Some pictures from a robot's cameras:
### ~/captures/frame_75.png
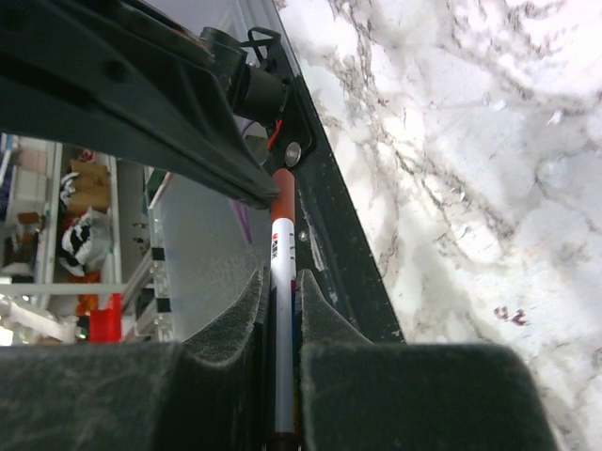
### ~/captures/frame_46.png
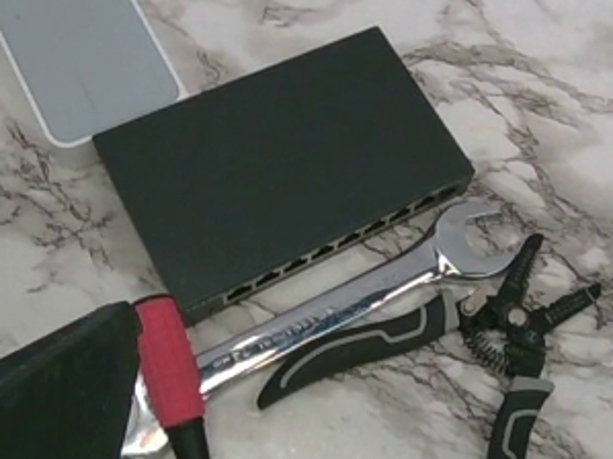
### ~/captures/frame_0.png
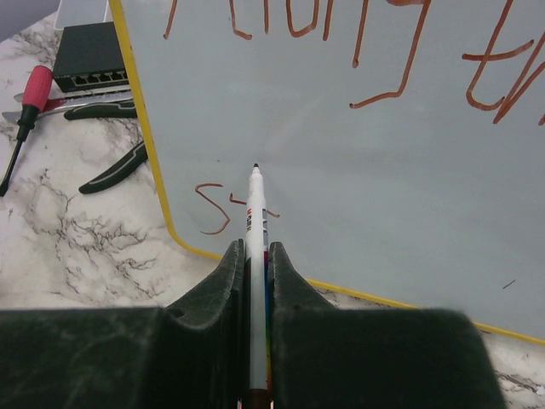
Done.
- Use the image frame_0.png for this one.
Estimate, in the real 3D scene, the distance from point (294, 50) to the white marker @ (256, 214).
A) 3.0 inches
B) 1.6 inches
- A
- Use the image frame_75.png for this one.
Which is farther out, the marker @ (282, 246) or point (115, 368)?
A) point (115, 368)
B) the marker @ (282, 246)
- B
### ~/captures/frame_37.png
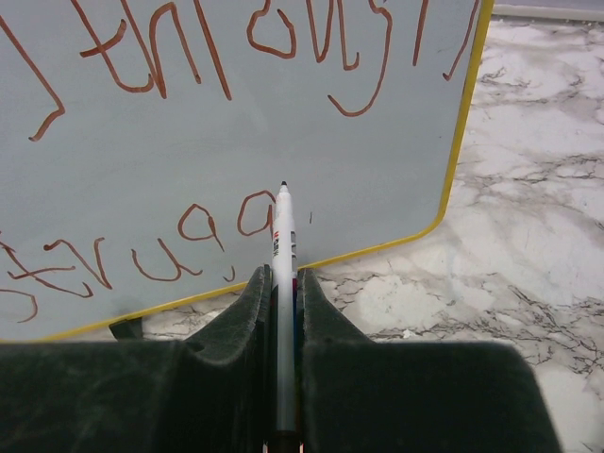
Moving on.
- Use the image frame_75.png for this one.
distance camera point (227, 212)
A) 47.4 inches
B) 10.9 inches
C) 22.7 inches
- C
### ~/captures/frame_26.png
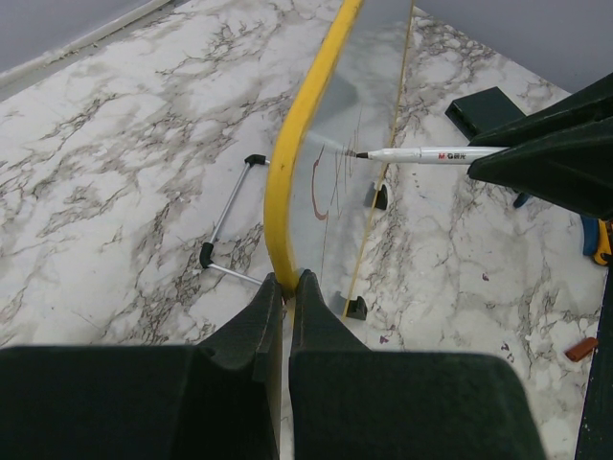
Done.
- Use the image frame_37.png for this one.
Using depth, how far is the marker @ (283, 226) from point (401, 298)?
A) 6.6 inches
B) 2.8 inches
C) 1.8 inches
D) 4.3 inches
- A
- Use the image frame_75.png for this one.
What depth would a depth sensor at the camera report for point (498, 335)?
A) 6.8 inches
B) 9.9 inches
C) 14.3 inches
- B
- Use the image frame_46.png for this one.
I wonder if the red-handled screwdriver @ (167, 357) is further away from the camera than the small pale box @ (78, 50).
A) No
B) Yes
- A
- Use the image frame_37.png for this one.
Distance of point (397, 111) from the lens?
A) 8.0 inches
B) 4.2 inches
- A
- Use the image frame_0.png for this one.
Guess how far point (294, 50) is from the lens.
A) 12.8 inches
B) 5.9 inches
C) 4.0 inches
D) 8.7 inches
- B
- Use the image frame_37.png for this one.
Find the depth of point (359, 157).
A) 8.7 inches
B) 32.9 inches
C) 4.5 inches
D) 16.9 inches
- A
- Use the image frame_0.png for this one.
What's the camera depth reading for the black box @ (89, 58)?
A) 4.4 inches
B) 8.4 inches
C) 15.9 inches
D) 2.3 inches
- C
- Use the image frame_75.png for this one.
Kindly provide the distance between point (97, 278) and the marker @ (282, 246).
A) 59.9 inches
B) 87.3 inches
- B
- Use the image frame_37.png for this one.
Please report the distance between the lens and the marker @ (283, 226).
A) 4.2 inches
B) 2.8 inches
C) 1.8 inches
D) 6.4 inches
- D
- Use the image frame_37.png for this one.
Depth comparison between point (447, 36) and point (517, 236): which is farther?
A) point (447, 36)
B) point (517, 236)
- B
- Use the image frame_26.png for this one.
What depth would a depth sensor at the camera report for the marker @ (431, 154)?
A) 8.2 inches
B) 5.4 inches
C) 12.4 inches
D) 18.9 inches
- A
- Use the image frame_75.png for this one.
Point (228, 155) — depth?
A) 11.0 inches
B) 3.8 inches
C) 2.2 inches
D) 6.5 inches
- D
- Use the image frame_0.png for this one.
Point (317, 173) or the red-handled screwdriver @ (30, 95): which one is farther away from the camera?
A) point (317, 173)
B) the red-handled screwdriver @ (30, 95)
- B
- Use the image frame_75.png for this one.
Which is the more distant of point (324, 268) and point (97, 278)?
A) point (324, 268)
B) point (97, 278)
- B
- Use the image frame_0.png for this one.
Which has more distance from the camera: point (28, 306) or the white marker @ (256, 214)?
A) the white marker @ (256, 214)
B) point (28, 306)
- B
